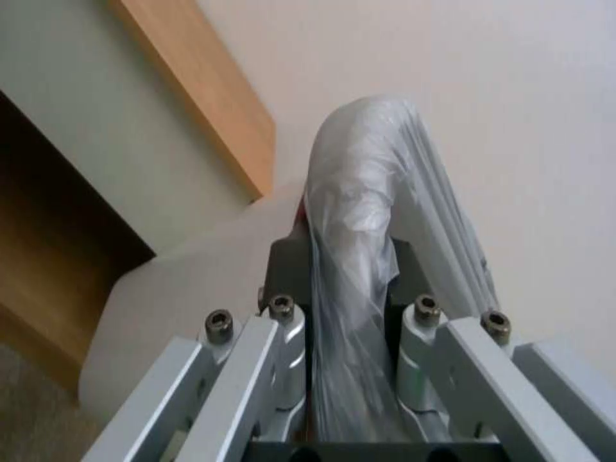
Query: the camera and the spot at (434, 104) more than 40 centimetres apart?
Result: Yes
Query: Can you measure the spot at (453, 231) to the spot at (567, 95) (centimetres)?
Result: Around 82.4 centimetres.
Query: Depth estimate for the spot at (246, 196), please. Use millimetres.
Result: Close to 400 millimetres.
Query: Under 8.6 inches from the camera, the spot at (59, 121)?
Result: No
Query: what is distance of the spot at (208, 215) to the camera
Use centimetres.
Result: It's about 40.8 centimetres away.
